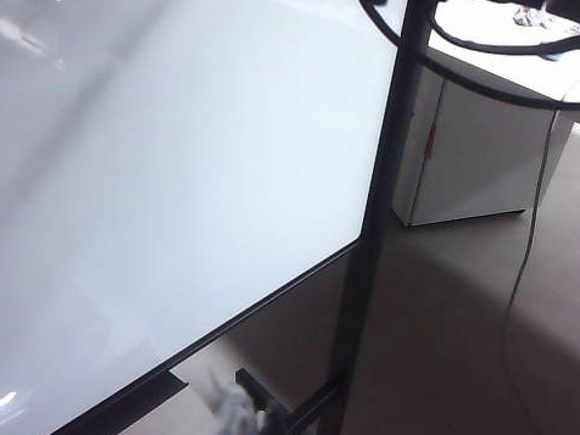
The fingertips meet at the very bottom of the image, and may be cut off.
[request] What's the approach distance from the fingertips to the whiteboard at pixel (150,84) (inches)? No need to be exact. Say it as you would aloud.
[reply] Thirteen inches.
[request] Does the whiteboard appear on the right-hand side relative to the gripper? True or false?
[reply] False.
